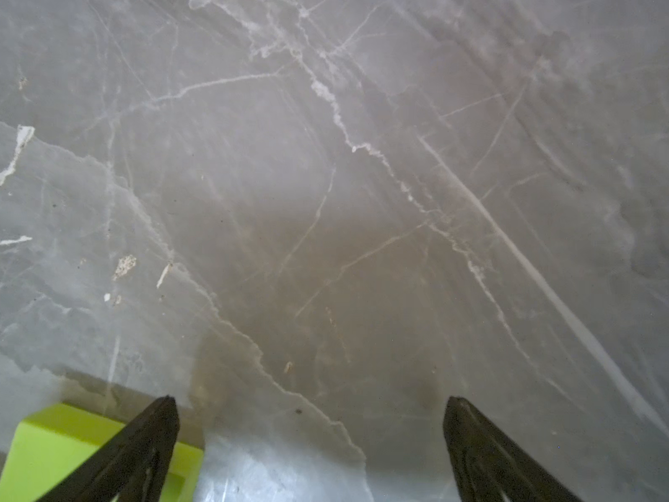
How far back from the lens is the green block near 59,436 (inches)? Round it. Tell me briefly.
Roughly 4 in from the viewpoint.

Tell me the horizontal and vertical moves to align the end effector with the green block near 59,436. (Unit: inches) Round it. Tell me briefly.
Adjust 3 in to the left and 0 in down.

